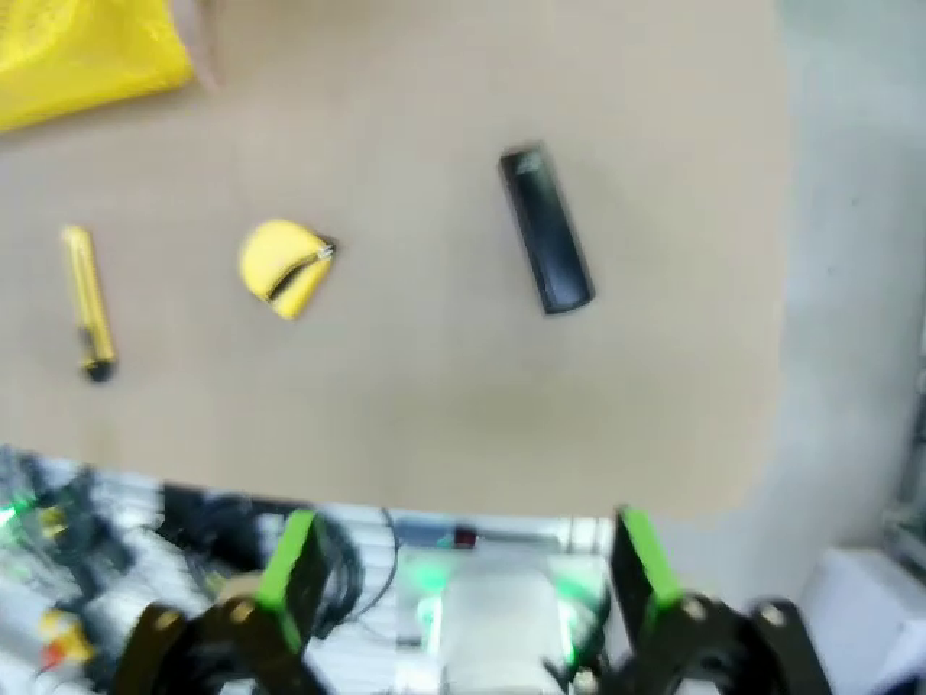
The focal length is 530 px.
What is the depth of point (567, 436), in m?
0.397
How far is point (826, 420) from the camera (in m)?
1.332
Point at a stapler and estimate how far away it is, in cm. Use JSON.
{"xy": [547, 230], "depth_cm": 32.2}
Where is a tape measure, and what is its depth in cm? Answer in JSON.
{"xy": [288, 267], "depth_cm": 35.5}
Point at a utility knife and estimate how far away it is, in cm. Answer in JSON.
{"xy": [88, 297], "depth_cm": 37.6}
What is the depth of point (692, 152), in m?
0.353
